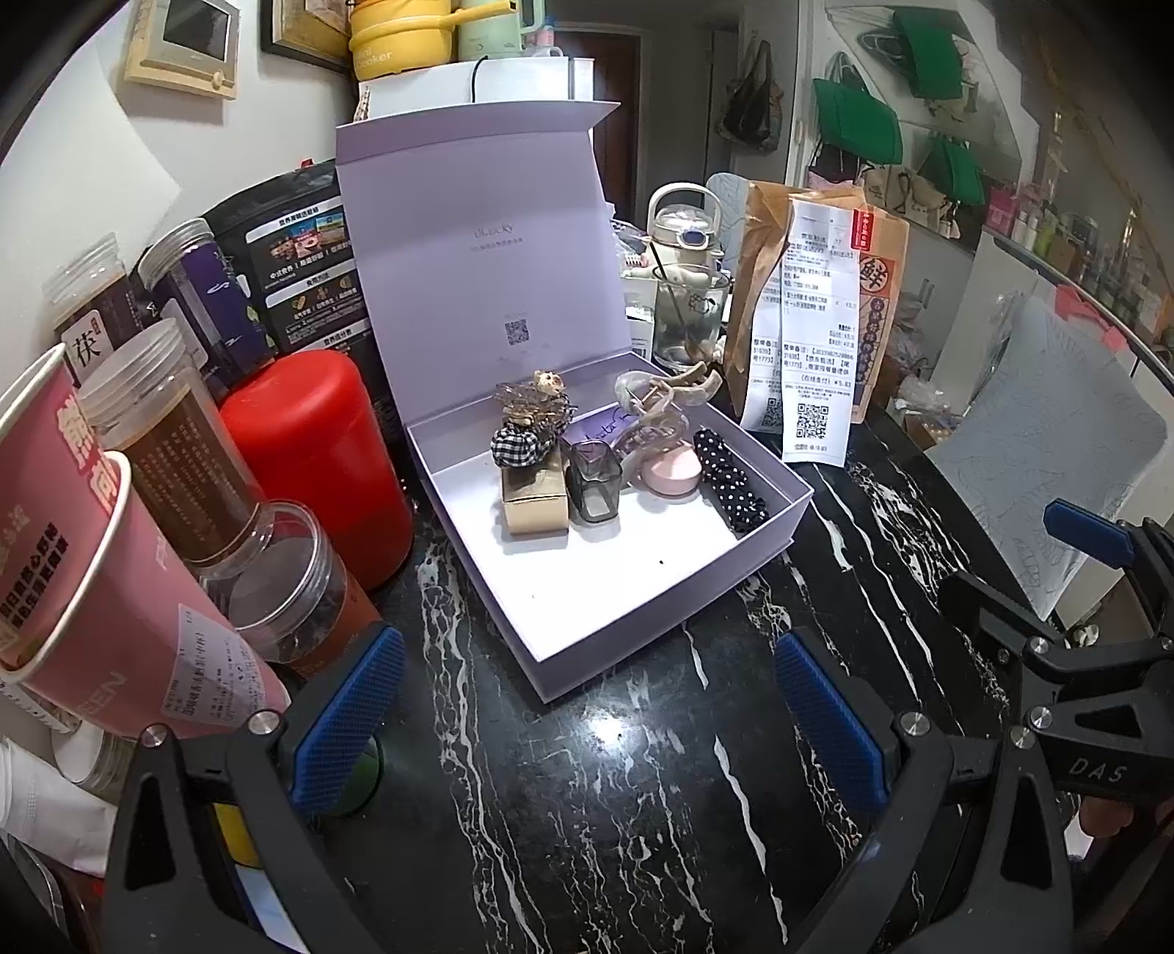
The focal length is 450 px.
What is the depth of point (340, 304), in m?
0.28
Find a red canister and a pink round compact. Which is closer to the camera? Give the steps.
Red canister: pixel (303, 425), depth ≈ 19.8 cm
Pink round compact: pixel (674, 472), depth ≈ 34.4 cm
Compare the depths: 19.8 < 34.4
Answer: red canister
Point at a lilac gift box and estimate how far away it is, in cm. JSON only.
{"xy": [475, 210], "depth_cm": 29.4}
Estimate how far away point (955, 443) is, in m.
0.69
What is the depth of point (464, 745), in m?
0.23
